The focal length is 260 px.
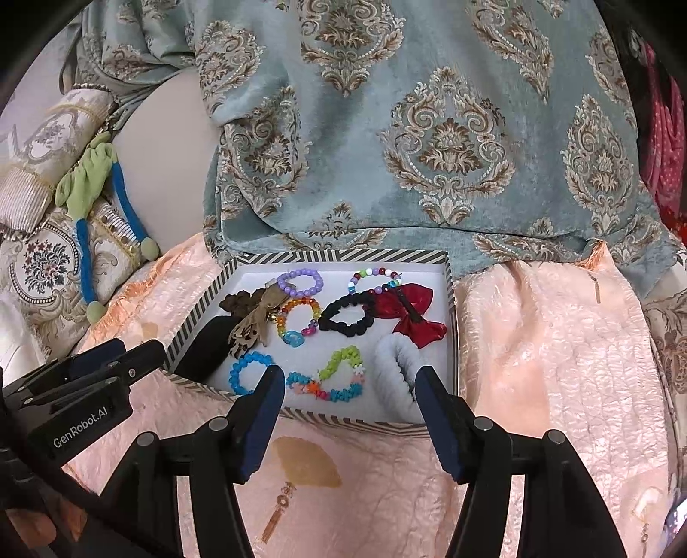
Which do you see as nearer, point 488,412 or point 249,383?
point 488,412

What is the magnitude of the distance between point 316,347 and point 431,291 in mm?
149

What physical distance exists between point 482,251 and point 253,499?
40.0cm

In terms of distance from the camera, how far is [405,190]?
364 millimetres

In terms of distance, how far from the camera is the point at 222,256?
0.462m

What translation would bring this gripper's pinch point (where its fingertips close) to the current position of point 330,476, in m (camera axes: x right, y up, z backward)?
(-0.014, -0.107, -0.058)

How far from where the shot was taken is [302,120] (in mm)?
339

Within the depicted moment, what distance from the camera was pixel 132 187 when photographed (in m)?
0.552

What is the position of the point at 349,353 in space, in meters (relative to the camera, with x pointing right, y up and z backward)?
(0.003, -0.050, -0.270)

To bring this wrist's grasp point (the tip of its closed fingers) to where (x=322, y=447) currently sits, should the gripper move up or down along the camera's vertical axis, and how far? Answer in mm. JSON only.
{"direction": "down", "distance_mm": 90}

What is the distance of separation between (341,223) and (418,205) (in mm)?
127

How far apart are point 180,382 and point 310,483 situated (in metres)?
0.189

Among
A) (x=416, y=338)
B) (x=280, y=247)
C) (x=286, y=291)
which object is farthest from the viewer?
(x=280, y=247)

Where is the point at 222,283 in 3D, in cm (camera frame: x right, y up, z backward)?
(-19.3, 3.4, -37.9)

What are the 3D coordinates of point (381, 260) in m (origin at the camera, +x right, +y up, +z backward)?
(0.047, 0.060, -0.352)

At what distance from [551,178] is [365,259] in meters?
0.327

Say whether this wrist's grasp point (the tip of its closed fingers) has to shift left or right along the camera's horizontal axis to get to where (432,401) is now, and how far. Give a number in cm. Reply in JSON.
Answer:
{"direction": "right", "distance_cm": 3.2}

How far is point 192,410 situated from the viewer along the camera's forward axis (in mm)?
247

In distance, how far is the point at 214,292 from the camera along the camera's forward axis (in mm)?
365

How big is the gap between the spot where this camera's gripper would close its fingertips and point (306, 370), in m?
0.151

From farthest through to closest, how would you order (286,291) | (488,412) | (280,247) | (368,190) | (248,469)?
(280,247) > (368,190) > (286,291) > (488,412) > (248,469)

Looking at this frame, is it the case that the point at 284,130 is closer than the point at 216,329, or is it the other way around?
the point at 216,329

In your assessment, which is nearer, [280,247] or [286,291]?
[286,291]

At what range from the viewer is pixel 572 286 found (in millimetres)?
278

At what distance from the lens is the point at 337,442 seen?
211mm

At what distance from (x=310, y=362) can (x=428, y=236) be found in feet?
0.832

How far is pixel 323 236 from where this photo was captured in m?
0.419
